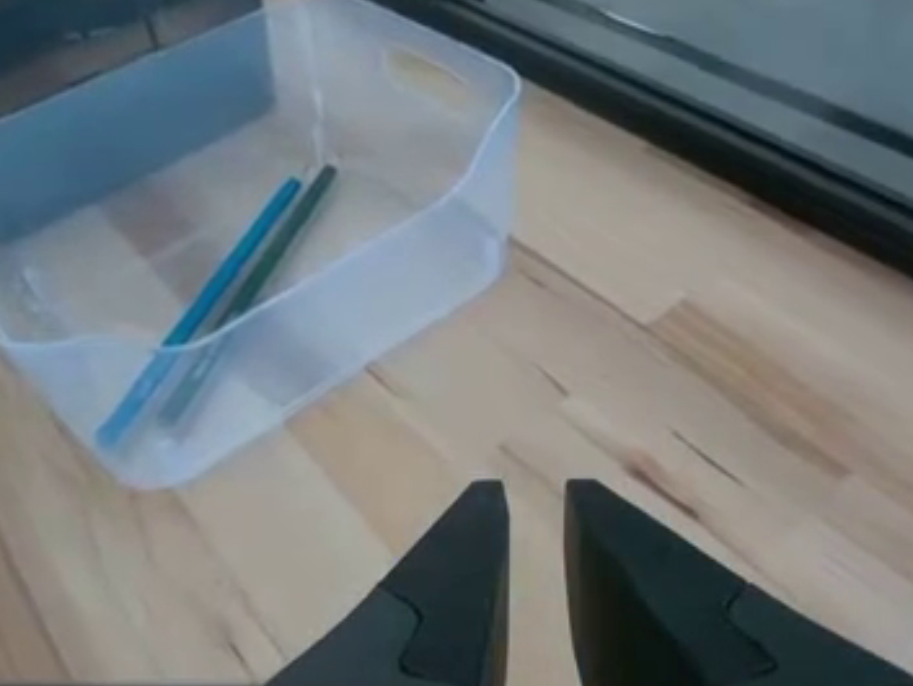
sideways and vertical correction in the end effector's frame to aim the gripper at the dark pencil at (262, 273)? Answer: Left 9.2 cm and down 3.2 cm.
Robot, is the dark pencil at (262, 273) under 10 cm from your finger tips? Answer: No.
